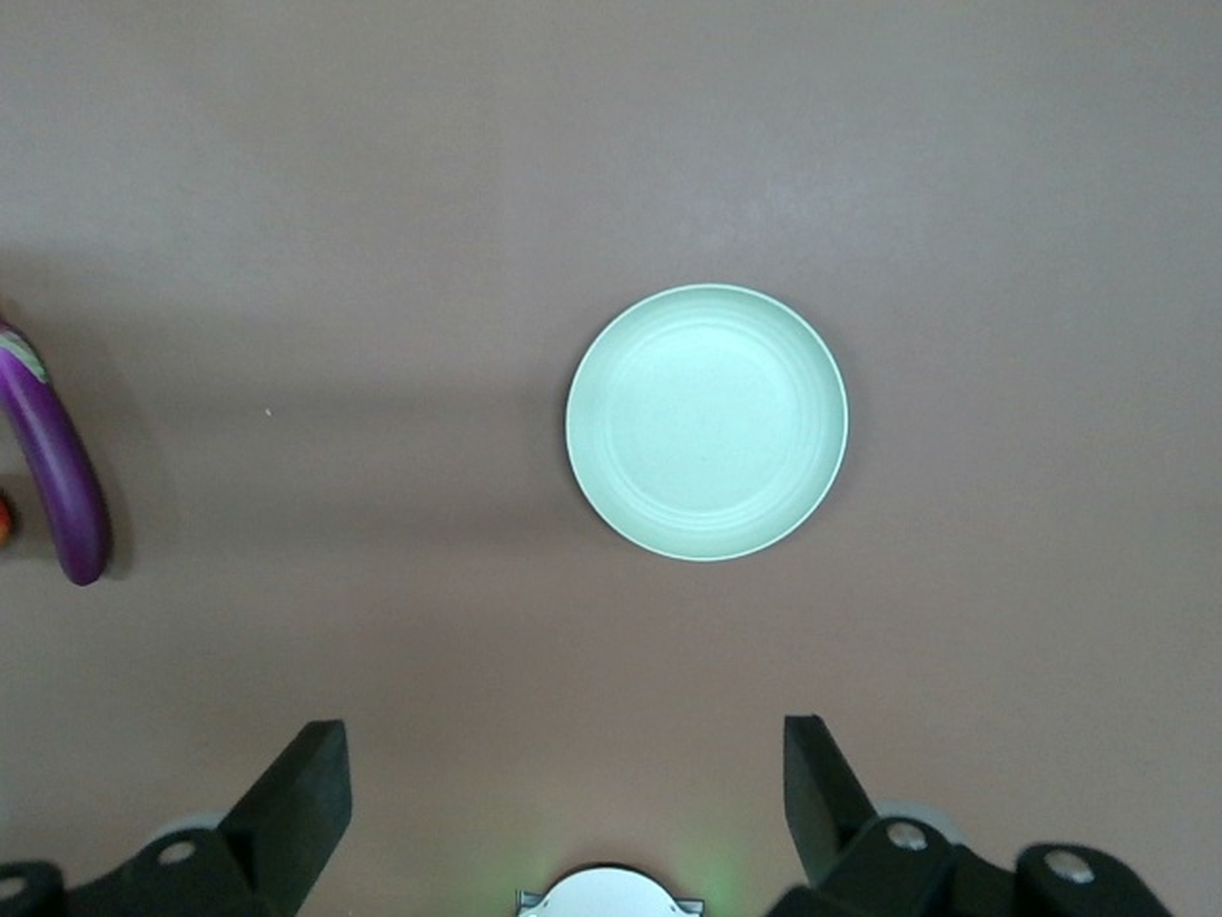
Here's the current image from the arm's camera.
If the robot grabbed at the view's centre and missed the purple eggplant, which way should the next attempt move, left or right?
Left
Suppose the image were accidentally flipped top-to-bottom. On which side of centre would the purple eggplant then be, left or right?
Left
